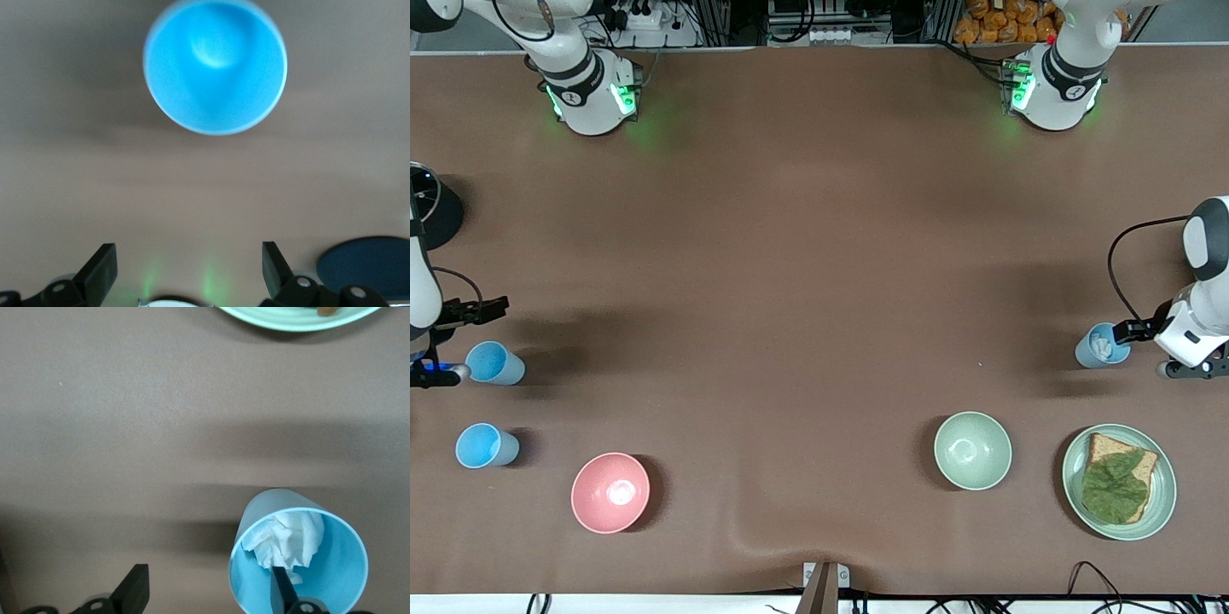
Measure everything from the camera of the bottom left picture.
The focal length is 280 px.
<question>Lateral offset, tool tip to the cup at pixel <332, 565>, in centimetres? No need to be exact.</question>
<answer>I'd say 8 centimetres right.</answer>
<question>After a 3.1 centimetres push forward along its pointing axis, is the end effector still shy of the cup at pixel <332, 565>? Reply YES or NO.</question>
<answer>NO</answer>
